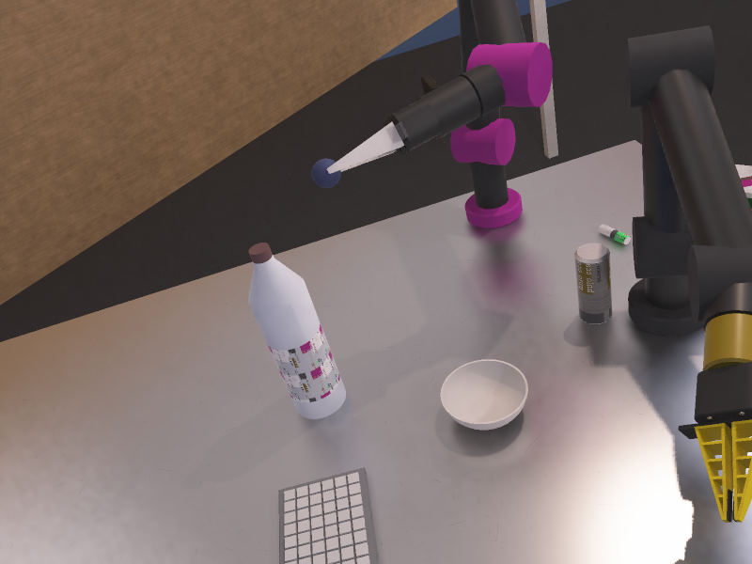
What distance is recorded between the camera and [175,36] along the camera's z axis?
12.819 ft

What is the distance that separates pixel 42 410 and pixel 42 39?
2778 mm

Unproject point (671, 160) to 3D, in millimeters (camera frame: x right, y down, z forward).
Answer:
(387, -159, 857)

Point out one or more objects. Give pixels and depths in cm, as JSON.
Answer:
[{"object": "ball", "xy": [324, 175], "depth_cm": 93.9}, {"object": "bowl", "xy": [484, 394], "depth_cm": 101.9}]

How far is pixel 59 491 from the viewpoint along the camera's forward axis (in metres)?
1.078

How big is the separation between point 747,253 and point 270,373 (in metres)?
0.782

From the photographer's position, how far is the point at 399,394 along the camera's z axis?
3.505 feet

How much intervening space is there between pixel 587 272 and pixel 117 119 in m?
3.394

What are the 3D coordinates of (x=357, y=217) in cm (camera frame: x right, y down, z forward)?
(-9.3, -32.5, 330.3)

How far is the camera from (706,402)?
700 mm

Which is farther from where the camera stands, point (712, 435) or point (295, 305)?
point (295, 305)

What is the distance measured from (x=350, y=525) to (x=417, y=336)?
1.279 feet

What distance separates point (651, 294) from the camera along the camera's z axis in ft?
3.383

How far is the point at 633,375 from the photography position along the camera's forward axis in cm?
98.4

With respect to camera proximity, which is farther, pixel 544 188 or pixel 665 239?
pixel 544 188

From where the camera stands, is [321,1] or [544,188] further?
[321,1]

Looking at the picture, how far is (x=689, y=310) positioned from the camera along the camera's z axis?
3.327 feet

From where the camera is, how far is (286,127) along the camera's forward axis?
4560mm
